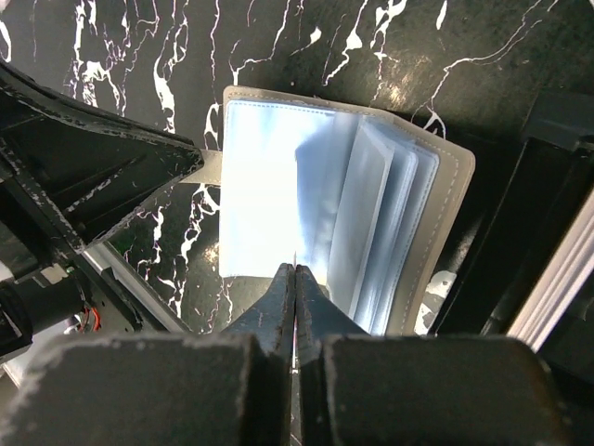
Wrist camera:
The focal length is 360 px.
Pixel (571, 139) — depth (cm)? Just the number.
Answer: 10.1
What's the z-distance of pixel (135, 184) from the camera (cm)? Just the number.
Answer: 18.7
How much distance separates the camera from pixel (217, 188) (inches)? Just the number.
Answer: 9.7
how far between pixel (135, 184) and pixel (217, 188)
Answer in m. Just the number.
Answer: 0.067
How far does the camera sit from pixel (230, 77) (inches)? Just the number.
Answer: 8.4
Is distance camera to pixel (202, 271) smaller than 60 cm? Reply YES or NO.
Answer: YES
